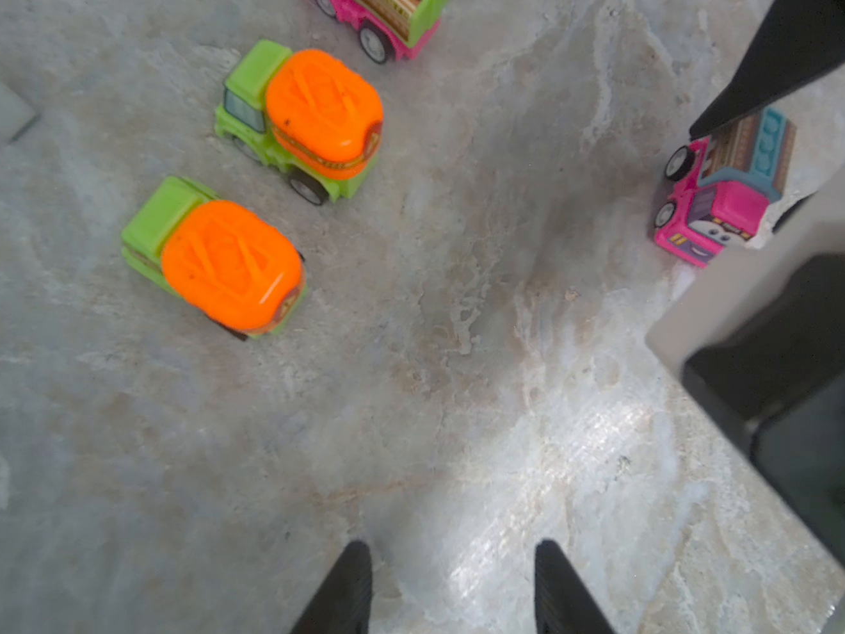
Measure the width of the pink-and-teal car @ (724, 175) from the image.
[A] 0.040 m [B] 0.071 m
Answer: A
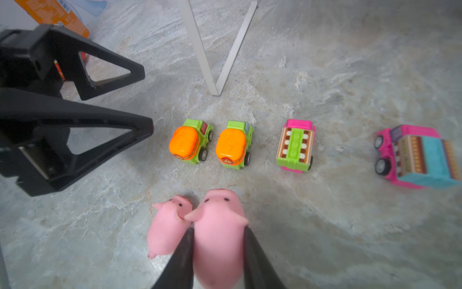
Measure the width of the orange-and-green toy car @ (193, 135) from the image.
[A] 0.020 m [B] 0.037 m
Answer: B
